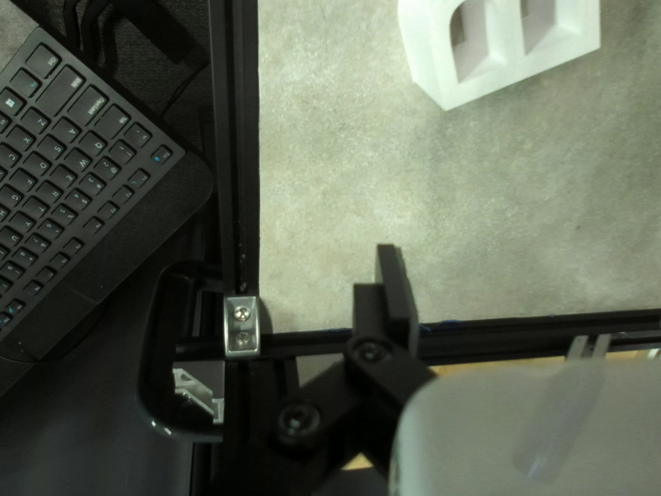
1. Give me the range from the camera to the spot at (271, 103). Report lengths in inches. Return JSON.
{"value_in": 8.7}
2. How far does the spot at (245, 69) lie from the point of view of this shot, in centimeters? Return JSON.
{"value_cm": 21.1}
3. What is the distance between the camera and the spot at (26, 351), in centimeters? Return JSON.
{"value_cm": 49.2}
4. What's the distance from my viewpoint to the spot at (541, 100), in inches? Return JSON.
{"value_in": 9.5}
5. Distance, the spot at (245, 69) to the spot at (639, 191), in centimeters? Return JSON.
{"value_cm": 23.1}
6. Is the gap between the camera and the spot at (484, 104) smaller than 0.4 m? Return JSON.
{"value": true}
